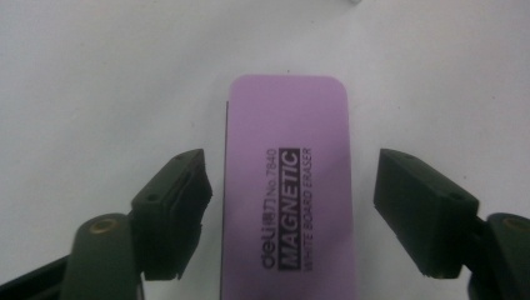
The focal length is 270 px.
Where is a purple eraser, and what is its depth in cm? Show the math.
Pixel: (288, 234)
Edge pixels: (225, 187), (350, 187)
Size in pixels = 350 - 225 = 125 px
True size ≈ 5.0 cm
Distance from the camera = focal length · true size / size in pixels = 270 · 5.0 / 125 = 10.8 cm
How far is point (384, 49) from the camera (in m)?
0.150
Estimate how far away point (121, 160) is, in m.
0.138
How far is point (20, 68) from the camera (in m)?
0.146
